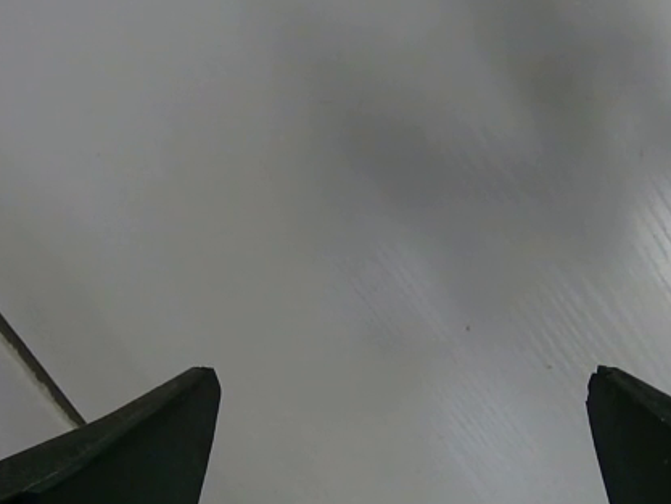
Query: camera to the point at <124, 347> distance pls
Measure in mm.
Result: 368 millimeters
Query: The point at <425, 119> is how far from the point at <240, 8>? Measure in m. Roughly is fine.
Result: 0.10 meters
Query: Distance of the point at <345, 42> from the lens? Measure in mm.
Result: 281 millimeters
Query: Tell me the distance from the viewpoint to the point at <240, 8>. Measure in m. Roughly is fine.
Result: 0.30 meters
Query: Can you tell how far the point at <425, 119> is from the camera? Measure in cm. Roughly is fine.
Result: 28 centimeters
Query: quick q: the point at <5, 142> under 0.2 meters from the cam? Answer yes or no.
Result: no
